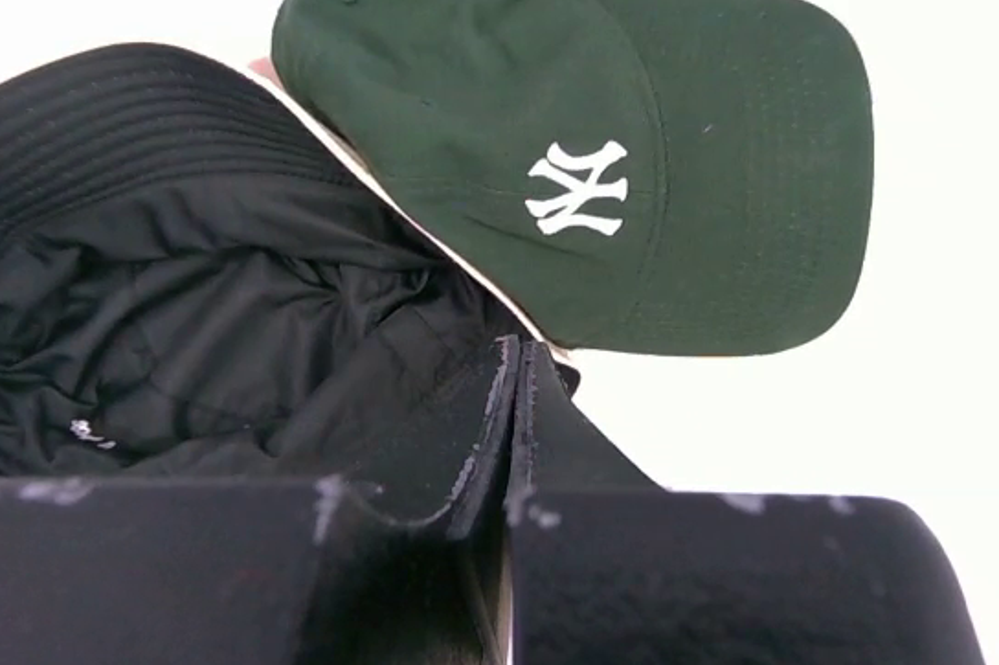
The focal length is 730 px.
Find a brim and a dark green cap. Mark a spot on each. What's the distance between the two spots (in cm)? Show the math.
Brim: pixel (761, 81), depth ≈ 25.1 cm
Dark green cap: pixel (641, 155), depth ≈ 25.5 cm
Offset in the image plane ≈ 4.8 cm
Depth offset = 25.5 − 25.1 = 0.4 cm
Straight-line distance = √(offset in the image plane² + depth offset²) = √(4.8² + 0.4²) = 4.8 cm
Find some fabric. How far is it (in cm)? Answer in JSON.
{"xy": [197, 302], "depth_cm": 33.3}
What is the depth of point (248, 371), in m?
0.337
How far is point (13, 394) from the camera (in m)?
0.303
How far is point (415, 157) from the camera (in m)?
0.241
